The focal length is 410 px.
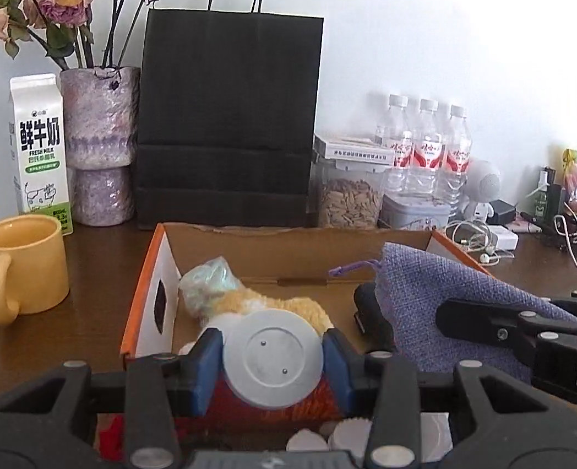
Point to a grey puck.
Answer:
(273, 359)

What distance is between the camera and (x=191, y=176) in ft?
1.889

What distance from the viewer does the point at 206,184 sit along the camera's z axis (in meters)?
0.582

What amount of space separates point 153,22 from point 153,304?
15.88 inches

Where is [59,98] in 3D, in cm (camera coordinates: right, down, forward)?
(-30.7, -18.5, 47.1)

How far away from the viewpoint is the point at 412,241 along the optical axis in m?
0.483

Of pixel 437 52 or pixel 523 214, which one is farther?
pixel 523 214

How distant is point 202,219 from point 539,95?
0.727 meters

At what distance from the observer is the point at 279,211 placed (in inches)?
23.96

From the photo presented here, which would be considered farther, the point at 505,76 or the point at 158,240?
the point at 505,76

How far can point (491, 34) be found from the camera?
66.2 centimetres

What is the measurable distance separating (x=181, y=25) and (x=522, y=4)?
665mm

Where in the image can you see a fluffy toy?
(276,301)

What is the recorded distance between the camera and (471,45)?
2.185 feet

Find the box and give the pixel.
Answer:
(144,310)

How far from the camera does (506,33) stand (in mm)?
663

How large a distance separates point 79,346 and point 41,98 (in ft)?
1.125

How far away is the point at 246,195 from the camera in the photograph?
595 mm

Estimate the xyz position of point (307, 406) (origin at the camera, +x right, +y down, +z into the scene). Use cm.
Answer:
(1.3, 11.5, 25.8)
